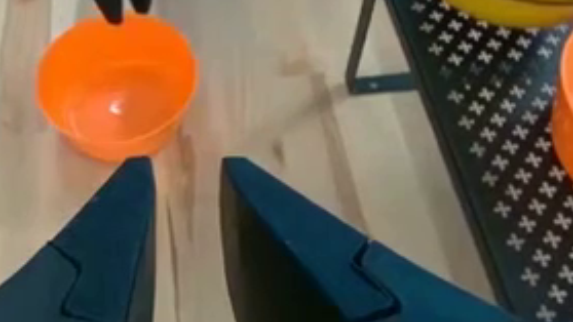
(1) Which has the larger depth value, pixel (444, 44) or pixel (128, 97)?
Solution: pixel (128, 97)
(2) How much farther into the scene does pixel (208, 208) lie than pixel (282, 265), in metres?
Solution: 0.391
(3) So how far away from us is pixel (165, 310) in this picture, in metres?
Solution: 0.431
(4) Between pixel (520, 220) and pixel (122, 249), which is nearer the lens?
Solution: pixel (122, 249)
